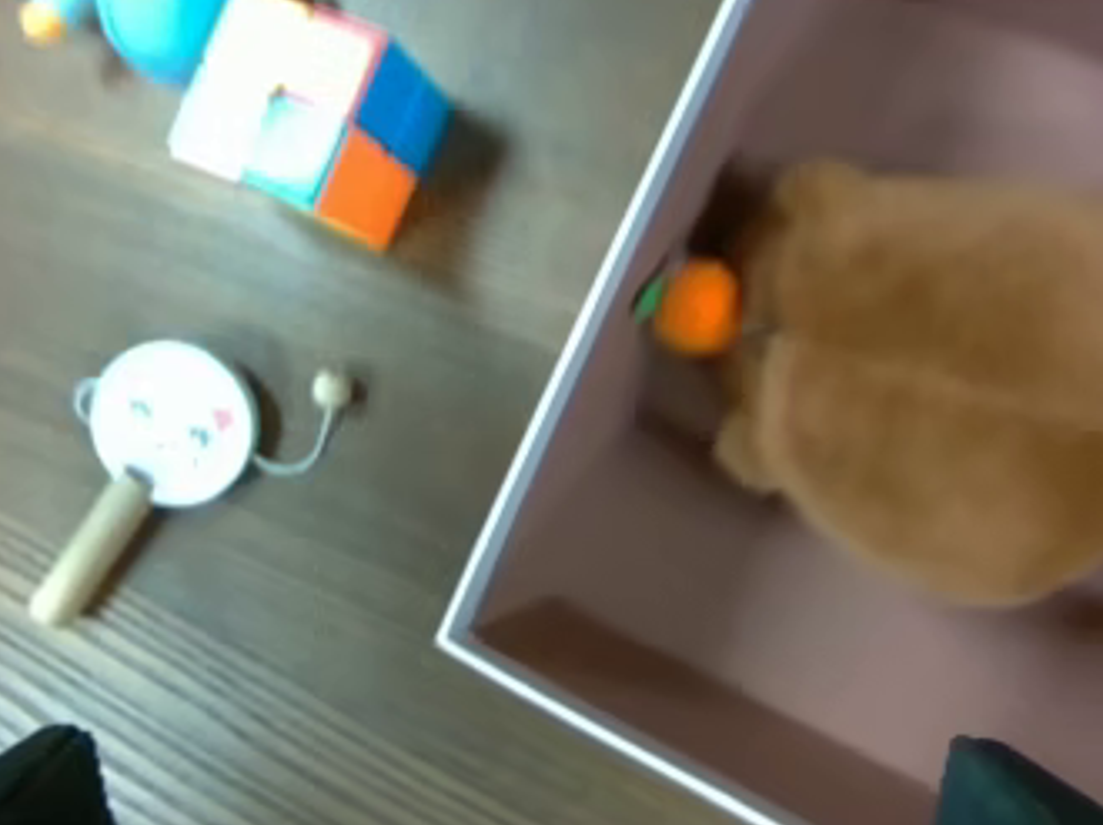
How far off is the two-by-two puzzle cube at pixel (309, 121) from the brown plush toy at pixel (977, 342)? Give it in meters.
Approx. 0.17 m.
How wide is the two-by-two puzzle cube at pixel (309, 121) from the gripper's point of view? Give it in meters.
Approx. 0.07 m.
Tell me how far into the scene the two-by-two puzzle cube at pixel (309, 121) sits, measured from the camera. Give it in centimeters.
Approx. 28 cm.
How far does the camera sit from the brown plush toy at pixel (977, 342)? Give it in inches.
Approx. 8 in.
